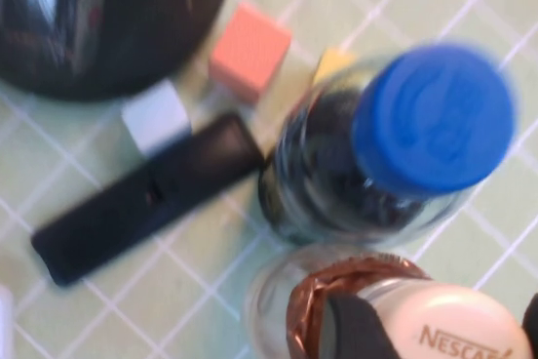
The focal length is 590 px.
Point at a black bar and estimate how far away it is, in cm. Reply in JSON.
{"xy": [149, 194], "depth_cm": 34.8}
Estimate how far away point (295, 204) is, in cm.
22.8
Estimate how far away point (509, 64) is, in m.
0.36
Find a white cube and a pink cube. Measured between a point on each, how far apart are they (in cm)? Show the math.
White cube: pixel (156, 116), depth ≈ 33.0 cm
Pink cube: pixel (248, 52), depth ≈ 33.0 cm
Gap in the image plane ≈ 6.3 cm
Depth gap = 33.0 - 33.0 = 0.0 cm
Total distance = sqrt(gap in the image plane^2 + depth gap^2) = sqrt(6.3^2 + 0.0^2) = 6.3 cm
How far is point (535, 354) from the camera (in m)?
0.11
